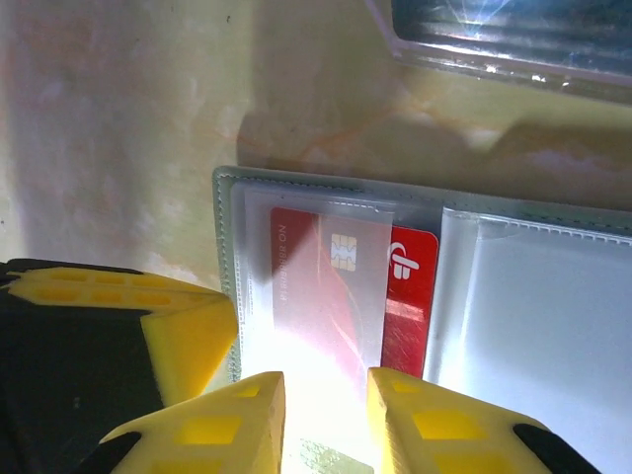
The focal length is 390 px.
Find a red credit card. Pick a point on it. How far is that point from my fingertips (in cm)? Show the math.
Where the fingertips would meet: pixel (326, 388), depth ≈ 9.3 cm
Red credit card: pixel (413, 252), depth ≈ 10.6 cm
Ahead = object depth - fingertip depth = 10.6 - 9.3 = 1.3 cm
Right of the fingertips ≈ 2.4 cm
Down from the fingertips ≈ -3.2 cm
Total distance = sqrt(ahead^2 + right^2 + down^2) = sqrt(1.3^2 + 2.4^2 + (-3.2)^2) = 4.2 cm
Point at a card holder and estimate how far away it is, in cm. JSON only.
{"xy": [529, 338], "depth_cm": 9.4}
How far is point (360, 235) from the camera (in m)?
0.114
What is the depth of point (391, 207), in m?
0.109
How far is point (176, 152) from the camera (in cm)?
15.9
